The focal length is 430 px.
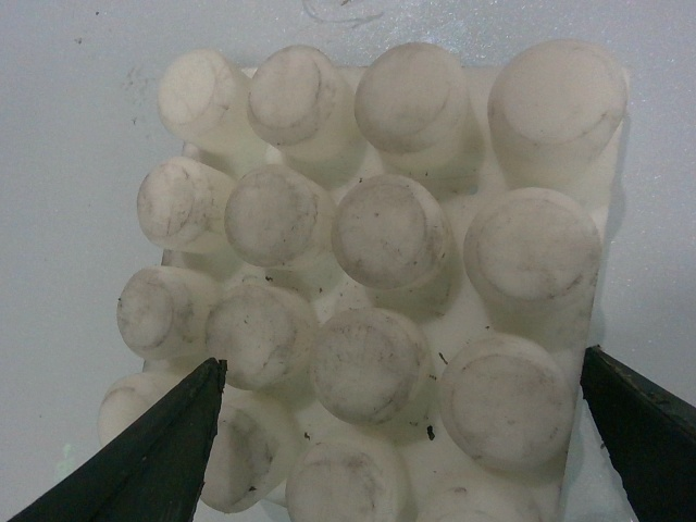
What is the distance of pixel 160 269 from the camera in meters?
0.117

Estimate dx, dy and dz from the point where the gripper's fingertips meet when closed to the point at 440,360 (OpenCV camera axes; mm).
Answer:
(14, 0, 3)

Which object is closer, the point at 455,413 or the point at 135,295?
the point at 455,413

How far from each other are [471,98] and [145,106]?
12.9 cm

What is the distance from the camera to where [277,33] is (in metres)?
0.144

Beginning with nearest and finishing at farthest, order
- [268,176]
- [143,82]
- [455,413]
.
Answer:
[455,413]
[268,176]
[143,82]

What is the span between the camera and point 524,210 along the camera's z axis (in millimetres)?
84

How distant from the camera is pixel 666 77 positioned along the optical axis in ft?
0.345

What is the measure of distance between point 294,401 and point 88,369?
0.106 metres

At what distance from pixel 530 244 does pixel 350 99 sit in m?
0.056

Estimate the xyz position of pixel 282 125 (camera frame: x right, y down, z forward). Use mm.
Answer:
(-16, -34, 105)

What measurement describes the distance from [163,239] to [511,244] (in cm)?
8.8

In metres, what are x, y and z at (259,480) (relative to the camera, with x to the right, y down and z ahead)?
(-0.021, 0.049, 0.099)

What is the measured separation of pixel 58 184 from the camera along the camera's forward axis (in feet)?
0.600

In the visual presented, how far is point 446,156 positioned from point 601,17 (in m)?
0.058

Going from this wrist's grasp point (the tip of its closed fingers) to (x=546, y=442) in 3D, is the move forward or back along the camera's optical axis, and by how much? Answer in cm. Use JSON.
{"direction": "back", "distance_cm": 2.1}

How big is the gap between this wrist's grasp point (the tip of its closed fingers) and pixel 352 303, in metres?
0.019

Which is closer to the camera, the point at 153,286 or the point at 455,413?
the point at 455,413

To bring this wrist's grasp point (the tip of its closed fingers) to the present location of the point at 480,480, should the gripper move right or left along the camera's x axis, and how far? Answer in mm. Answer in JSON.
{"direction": "right", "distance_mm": 20}

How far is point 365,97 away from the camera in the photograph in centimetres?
10.0

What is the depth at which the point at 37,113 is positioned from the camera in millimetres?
192

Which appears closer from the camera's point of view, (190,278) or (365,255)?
(365,255)

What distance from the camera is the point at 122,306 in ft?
0.386

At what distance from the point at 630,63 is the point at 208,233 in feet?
0.384

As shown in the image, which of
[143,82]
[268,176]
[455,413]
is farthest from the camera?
[143,82]

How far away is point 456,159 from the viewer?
0.346ft

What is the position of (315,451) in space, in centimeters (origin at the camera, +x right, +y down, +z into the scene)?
(-0.7, 4.1, 9.6)
